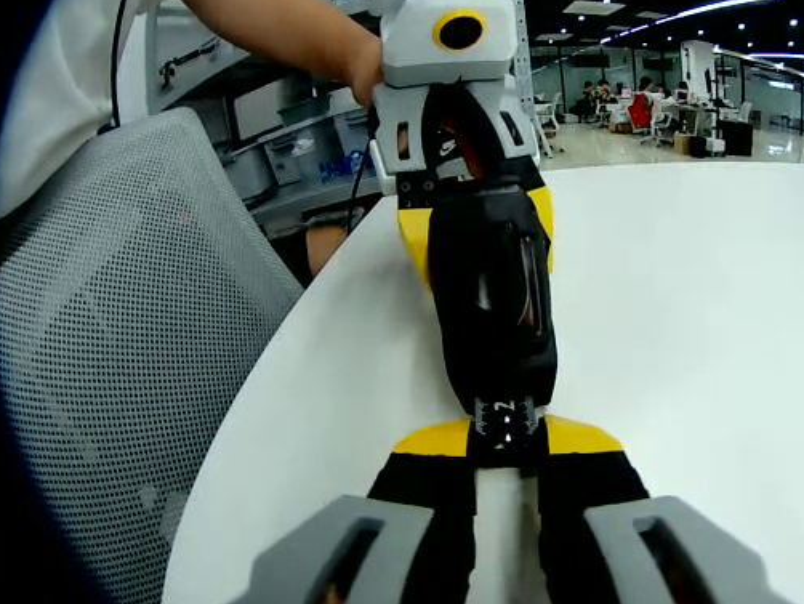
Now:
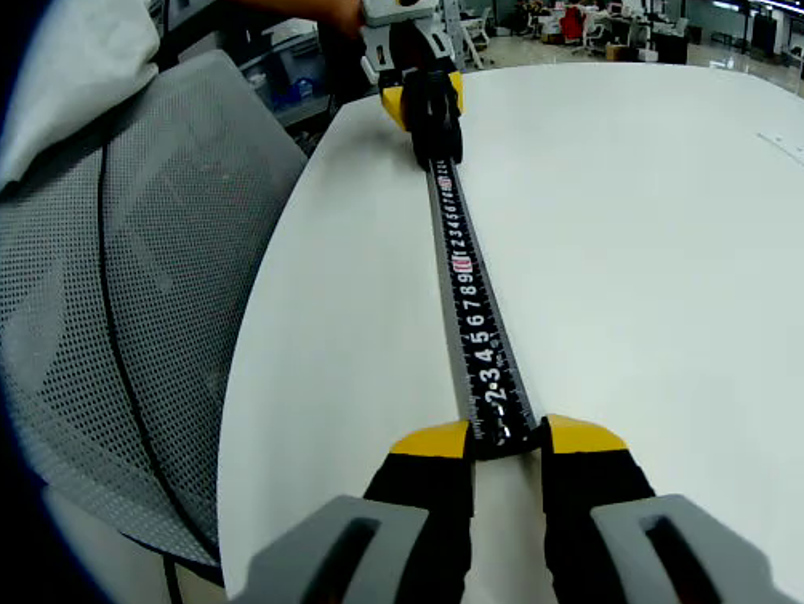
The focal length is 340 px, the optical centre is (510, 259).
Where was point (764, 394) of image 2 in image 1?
out of view
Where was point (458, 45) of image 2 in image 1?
[535, 135]
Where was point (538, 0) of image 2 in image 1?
[606, 87]
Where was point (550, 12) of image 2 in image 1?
[617, 99]
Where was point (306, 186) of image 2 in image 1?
[276, 361]
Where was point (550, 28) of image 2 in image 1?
[618, 116]
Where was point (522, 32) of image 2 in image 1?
[591, 120]
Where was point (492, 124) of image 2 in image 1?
[600, 282]
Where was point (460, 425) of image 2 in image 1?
on the gripper
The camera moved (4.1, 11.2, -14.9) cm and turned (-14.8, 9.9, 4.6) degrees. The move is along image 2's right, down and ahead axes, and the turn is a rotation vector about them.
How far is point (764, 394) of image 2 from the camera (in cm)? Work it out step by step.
In image 1: out of view, so can't triangulate
Depth by eye ≈ 12.1 cm
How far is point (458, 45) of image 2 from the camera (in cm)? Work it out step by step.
In image 1: (535, 135)
Lens distortion: too large to triangulate
Depth by eye ≈ 93.9 cm
